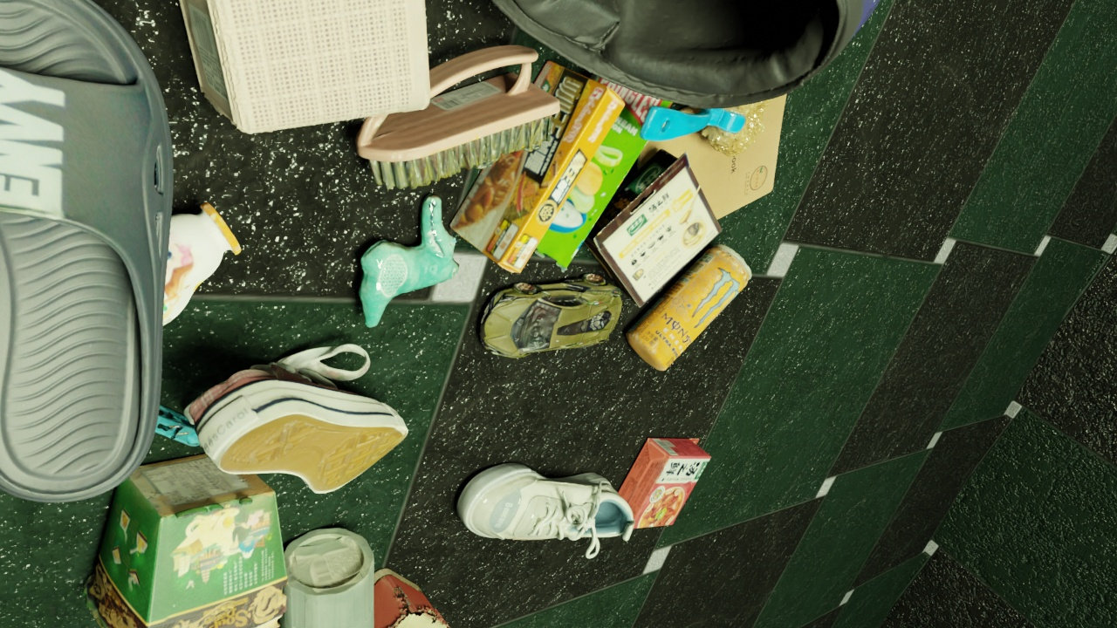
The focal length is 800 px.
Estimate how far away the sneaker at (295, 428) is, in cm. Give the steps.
Edges: (199, 445), (369, 354)
Actual size parallel to the image plane ≈ 14.0 cm
Apparent size = √((369 - 199)² + (445 - 354)²) = 193 px
Distance from the camera = focal length · actual size / apparent size = 800 · 14.0 / 193 = 58.0 cm
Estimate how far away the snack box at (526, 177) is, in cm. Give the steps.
Edges: (593, 79), (486, 255)
Actual size parallel to the image plane ≈ 15.9 cm
Apparent size = √((593 - 486)² + (255 - 79)²) = 206 px
Distance from the camera = focal length · actual size / apparent size = 800 · 15.9 / 206 = 61.7 cm
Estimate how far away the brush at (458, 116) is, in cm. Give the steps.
Edges: (358, 154), (537, 86)
Actual size parallel to the image plane ≈ 13.3 cm
Apparent size = √((537 - 358)² + (154 - 86)²) = 191 px
Distance from the camera = focal length · actual size / apparent size = 800 · 13.3 / 191 = 55.7 cm
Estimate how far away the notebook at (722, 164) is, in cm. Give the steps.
Edges: (638, 160), (786, 98)
Actual size parallel to the image plane ≈ 16.4 cm
Apparent size = √((786 - 638)² + (160 - 98)²) = 160 px
Distance from the camera = focal length · actual size / apparent size = 800 · 16.4 / 160 = 82.0 cm
